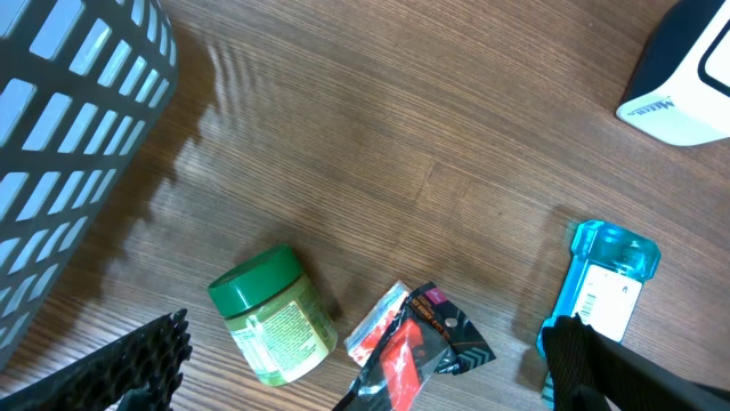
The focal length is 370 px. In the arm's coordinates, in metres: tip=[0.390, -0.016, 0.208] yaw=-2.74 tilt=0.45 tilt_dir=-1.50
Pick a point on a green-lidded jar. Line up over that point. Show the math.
Green-lidded jar: pixel (265, 296)
Where the gripper would land: (323, 237)
Gap right in the picture ≈ -0.041 m
Gap up in the picture ≈ -0.030 m
Picture right, in the arm's axes = (cos(yaw), sin(yaw)) = (cos(-2.74), sin(-2.74)) = (-0.920, -0.391)
Picture up, in the arm's axes = (-sin(yaw), cos(yaw)) = (0.391, -0.920)
Move = gap right × picture right + gap up × picture up = -0.041 × (-0.920, -0.391) + (-0.030) × (0.391, -0.920) = (0.026, 0.044) m
Goal = tip + move = (0.390, -0.016) + (0.026, 0.044) = (0.416, 0.028) m
Length of the move = √(0.026² + 0.044²) = 0.051 m
Lined up already (within 0.02 m)? 0.051 ≥ 0.02, so no
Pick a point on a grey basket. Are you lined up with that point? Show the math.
Grey basket: pixel (89, 50)
Where the gripper would land: (323, 237)
Gap right in the picture ≈ -0.103 m
Gap up in the picture ≈ 0.095 m
Picture right, in the arm's axes = (cos(yaw), sin(yaw)) = (cos(-2.74), sin(-2.74)) = (-0.920, -0.391)
Picture up, in the arm's axes = (-sin(yaw), cos(yaw)) = (0.391, -0.920)
Move = gap right × picture right + gap up × picture up = -0.103 × (-0.920, -0.391) + 0.095 × (0.391, -0.920) = (0.132, -0.047) m
Goal = tip + move = (0.390, -0.016) + (0.132, -0.047) = (0.522, -0.063) m
Length of the move = √(0.132² + (-0.047)²) = 0.140 m
Lined up (within 0.02 m)? 0.140 ≥ 0.02, so no
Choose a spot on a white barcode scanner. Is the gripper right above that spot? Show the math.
White barcode scanner: pixel (675, 106)
Where the gripper would land: (323, 237)
Gap right in the picture ≈ 0.287 m
Gap up in the picture ≈ 0.112 m
Picture right, in the arm's axes = (cos(yaw), sin(yaw)) = (cos(-2.74), sin(-2.74)) = (-0.920, -0.391)
Picture up, in the arm's axes = (-sin(yaw), cos(yaw)) = (0.391, -0.920)
Move = gap right × picture right + gap up × picture up = 0.287 × (-0.920, -0.391) + 0.112 × (0.391, -0.920) = (-0.220, -0.215) m
Goal = tip + move = (0.390, -0.016) + (-0.220, -0.215) = (0.170, -0.231) m
Length of the move = √((-0.220)² + (-0.215)²) = 0.308 m
Lined up (within 0.02 m)? 0.308 ≥ 0.02, so no
